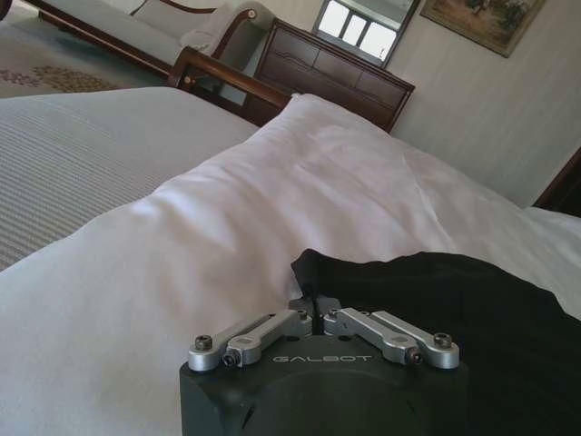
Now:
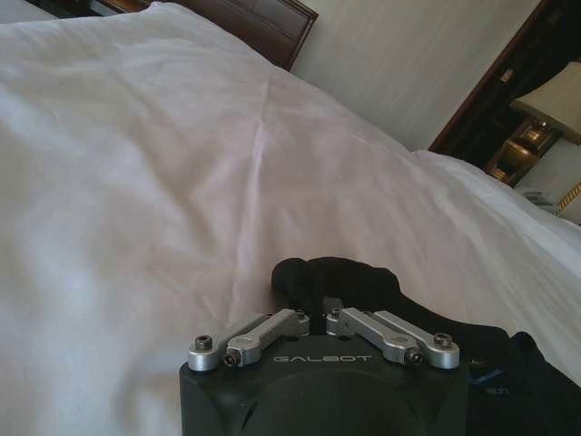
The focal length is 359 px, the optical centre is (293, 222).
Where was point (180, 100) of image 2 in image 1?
[367, 174]
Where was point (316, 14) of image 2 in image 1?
[413, 87]
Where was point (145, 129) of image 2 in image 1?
[369, 194]
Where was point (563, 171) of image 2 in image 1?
out of view
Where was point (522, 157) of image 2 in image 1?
out of view
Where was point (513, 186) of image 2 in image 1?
out of view
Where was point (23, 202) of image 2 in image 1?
[357, 232]
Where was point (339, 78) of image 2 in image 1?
[433, 140]
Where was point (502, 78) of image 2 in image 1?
out of view
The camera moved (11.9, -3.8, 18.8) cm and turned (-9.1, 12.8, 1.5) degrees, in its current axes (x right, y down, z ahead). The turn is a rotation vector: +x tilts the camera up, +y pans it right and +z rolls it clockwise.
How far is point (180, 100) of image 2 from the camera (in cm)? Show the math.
Match in image 1: (367, 174)
Lens distortion: small
With the camera's turn undone = (367, 174) rotated by (9.1, -12.8, -1.5) degrees = (285, 115)
Shift in x = 285 − 180 = 105 px
Pixels from centre = 285 − 293 = -8 px
Depth = (focal length × move right − pixels from centre × move ahead) ÷ shift = (359 × 11.9 − (-8) × 18.8) ÷ 105 = (4272.1 − (-150.4)) ÷ 105 = 4422.5 ÷ 105 = 42.1 cm
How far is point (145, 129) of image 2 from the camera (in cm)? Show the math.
Match in image 1: (369, 194)
Lens distortion: small
With the camera's turn undone = (369, 194) rotated by (9.1, -12.8, -1.5) degrees = (287, 135)
Shift in x = 287 − 145 = 142 px
Pixels from centre = 287 − 293 = -6 px
Depth = (focal length × move right − pixels from centre × move ahead) ÷ shift = (359 × 11.9 − (-6) × 18.8) ÷ 142 = (4272.1 − (-112.8)) ÷ 142 = 4384.9 ÷ 142 = 30.9 cm
